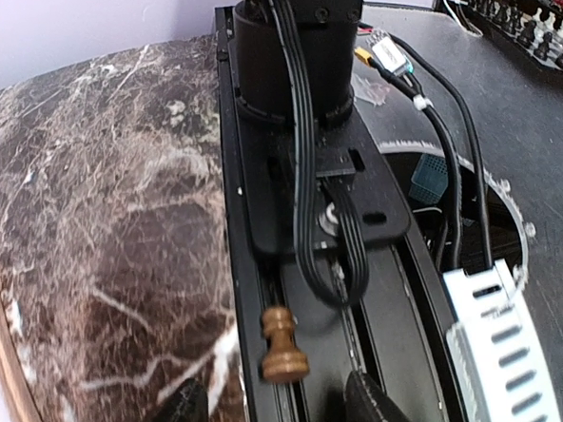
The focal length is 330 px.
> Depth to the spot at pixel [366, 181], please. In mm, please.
~150 mm.
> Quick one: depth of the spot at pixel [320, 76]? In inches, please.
~5.4 in.
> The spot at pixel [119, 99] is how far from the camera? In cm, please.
~20.8 cm.
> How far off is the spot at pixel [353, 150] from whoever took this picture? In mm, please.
~163 mm.
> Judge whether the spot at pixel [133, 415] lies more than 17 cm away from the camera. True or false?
False.
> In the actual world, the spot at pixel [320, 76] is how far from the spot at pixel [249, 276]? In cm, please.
~9.2 cm.
